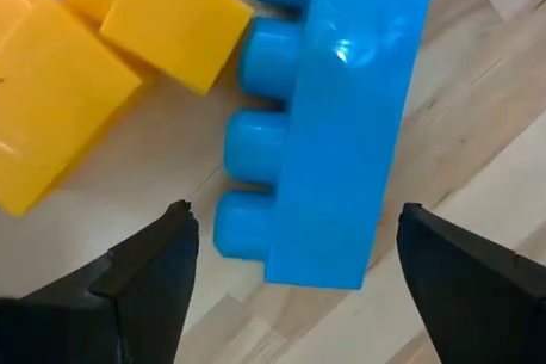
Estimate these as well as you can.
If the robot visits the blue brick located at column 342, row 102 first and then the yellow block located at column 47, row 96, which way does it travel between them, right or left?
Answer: left
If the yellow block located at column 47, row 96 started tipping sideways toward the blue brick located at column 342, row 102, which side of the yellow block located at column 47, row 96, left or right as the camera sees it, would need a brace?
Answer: right
